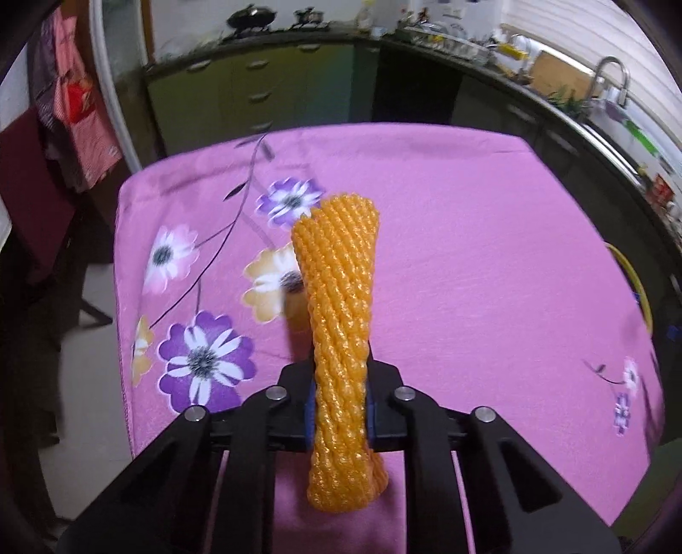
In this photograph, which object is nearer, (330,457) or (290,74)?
(330,457)

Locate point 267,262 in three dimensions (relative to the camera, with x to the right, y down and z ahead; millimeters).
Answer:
(-53, -13, 193)

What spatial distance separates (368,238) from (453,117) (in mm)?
1124

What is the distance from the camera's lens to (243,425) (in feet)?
0.205

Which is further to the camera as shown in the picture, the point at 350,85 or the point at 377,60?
the point at 350,85

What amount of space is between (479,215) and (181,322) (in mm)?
286

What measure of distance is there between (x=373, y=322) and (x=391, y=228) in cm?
8.8

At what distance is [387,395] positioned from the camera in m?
0.081

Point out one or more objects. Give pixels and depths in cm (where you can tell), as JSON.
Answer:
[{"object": "orange foam net sleeve", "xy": [339, 316]}, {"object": "pink flowered tablecloth", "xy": [469, 239], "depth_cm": 21.8}]

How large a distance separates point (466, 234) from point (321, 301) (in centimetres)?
17.7

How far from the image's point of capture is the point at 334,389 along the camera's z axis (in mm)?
85

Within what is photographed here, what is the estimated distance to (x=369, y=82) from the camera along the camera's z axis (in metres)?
1.247

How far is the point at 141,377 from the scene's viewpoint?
0.447 feet

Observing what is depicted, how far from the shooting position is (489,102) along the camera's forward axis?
2.262ft

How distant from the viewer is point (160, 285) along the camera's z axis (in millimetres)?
176

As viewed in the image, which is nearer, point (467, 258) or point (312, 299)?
point (312, 299)

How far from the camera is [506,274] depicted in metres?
0.200

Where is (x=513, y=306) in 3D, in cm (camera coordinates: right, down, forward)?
(14.5, 2.2, 18.2)
